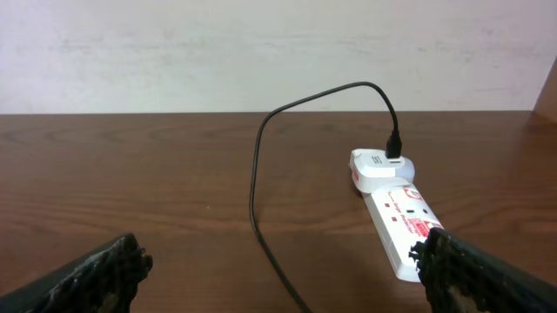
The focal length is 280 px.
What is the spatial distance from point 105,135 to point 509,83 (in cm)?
82.2

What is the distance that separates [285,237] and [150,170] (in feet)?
0.79

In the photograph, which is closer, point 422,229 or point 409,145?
point 422,229

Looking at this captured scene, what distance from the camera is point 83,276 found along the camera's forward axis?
67mm

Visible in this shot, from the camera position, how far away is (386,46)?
0.55 meters

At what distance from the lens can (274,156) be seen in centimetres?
45.0

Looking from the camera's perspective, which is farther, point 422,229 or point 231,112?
point 231,112

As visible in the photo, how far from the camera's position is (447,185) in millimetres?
391

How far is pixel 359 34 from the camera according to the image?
1.763ft

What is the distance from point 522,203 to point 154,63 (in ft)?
2.11

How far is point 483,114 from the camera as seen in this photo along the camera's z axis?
59.2 cm

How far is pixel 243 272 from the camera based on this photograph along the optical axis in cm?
27.2

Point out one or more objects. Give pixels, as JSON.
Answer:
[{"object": "cable", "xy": [253, 177]}]

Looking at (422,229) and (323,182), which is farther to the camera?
(323,182)

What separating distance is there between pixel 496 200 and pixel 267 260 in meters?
0.31

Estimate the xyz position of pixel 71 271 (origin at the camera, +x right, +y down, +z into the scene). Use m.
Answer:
(-0.048, 0.027, 0.065)

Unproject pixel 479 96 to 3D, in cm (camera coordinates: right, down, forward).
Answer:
(43.5, -12.6, 60.0)

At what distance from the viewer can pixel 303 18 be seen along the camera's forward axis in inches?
20.64
